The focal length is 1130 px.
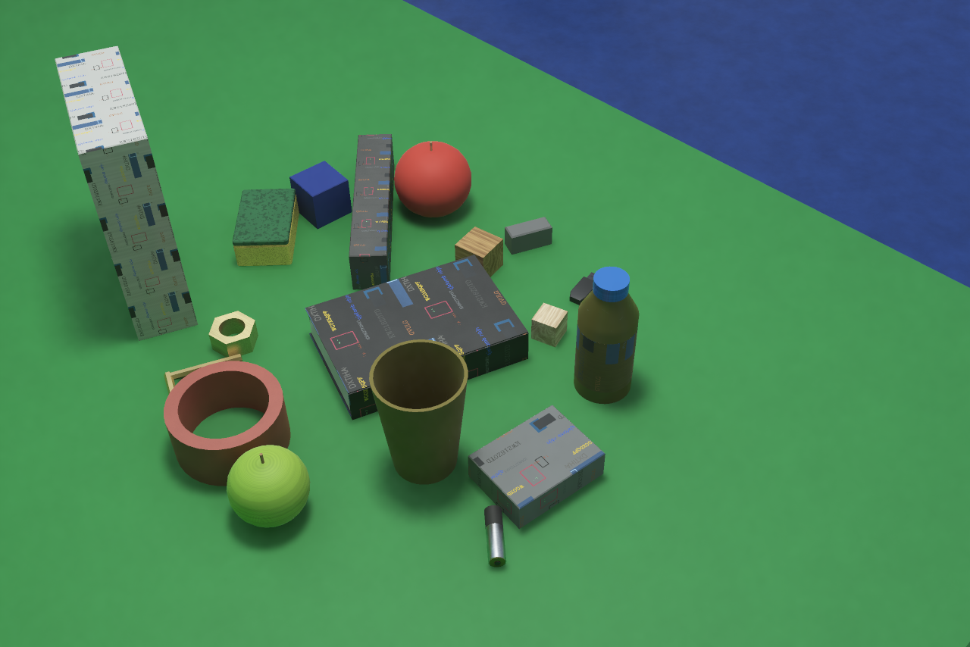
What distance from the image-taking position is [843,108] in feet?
8.504

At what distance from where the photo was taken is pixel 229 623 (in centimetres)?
85.2

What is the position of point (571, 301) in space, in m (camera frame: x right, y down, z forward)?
(0.084, -0.022, 1.096)

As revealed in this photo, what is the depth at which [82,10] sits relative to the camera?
1.516 meters

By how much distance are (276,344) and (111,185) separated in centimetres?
21.4

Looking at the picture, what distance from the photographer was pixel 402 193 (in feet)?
3.803

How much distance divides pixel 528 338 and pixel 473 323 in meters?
0.052

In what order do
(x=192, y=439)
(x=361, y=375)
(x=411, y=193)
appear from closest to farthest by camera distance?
(x=192, y=439) < (x=361, y=375) < (x=411, y=193)

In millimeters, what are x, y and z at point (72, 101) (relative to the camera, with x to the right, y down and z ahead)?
(-355, -191, 968)

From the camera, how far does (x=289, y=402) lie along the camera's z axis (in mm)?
1010

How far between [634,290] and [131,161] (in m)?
0.485

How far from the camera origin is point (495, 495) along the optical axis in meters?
0.918

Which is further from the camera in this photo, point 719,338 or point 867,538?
point 719,338

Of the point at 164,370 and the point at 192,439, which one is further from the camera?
the point at 164,370

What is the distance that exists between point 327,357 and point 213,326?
117mm

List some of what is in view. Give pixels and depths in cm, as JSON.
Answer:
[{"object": "cube", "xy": [482, 249], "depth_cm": 110.4}, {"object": "book", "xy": [412, 313], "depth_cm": 104.0}]

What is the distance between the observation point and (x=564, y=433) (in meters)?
0.944

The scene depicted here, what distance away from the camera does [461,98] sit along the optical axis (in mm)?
1354
